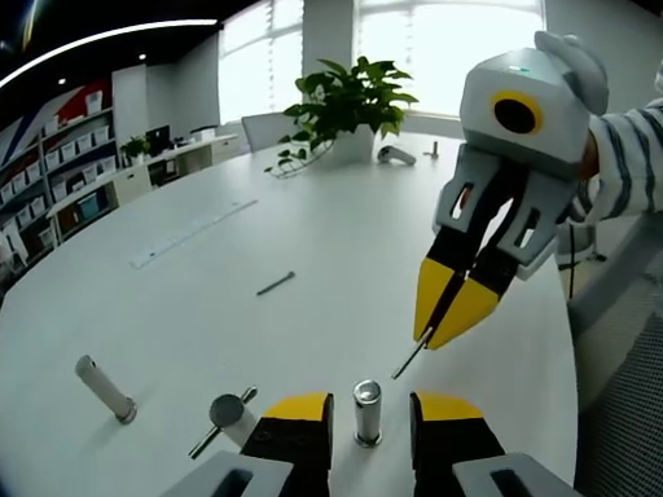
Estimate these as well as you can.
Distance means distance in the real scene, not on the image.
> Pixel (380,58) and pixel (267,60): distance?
Approximately 165.7 centimeters
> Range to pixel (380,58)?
Approximately 219.7 centimeters
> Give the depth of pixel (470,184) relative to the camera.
Approximately 15.2 centimeters
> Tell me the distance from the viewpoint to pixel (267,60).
Approximately 296.4 centimeters
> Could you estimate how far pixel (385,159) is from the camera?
Approximately 86.0 centimeters
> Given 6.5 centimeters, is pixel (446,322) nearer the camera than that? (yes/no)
No
